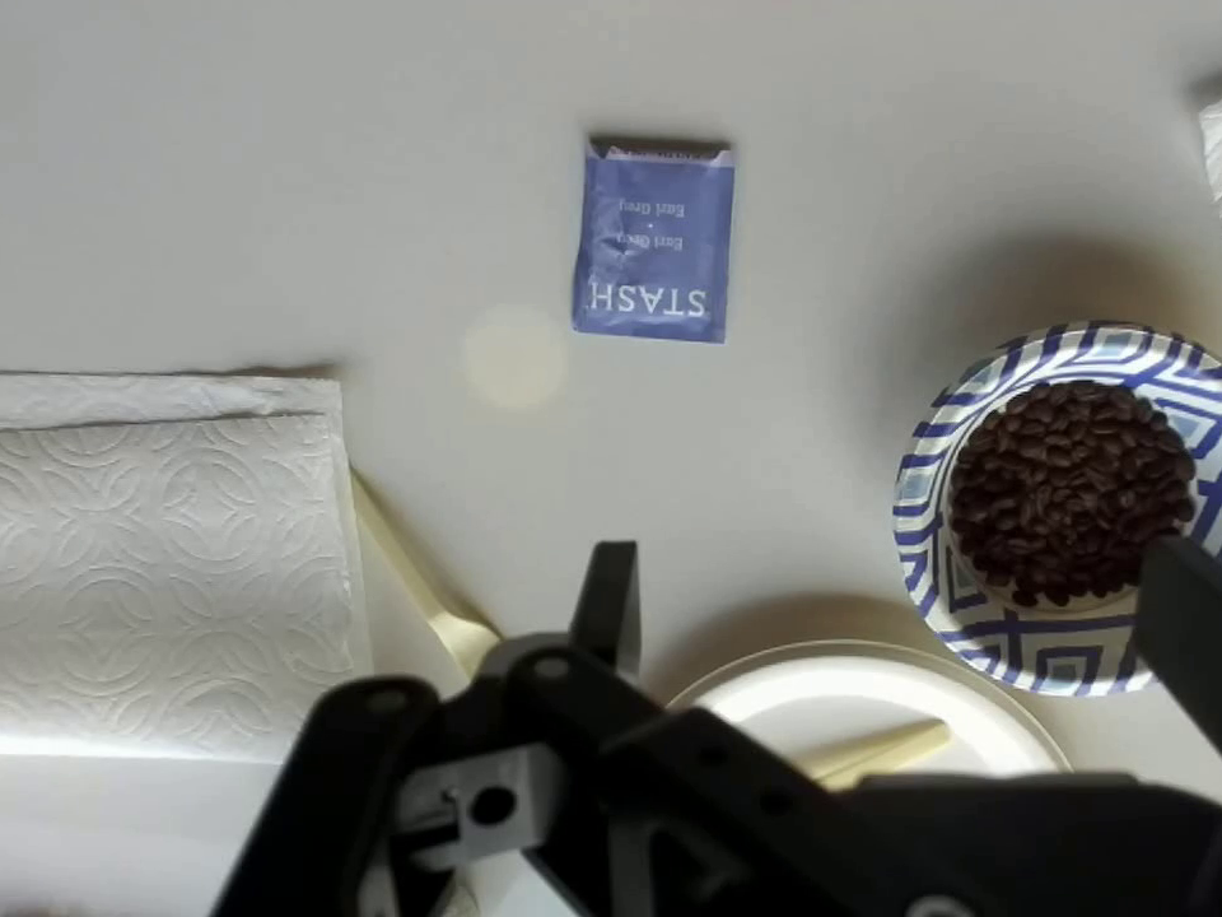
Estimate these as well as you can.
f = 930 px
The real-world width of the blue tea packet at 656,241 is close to 6 cm.
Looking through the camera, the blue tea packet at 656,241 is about 39 cm away.
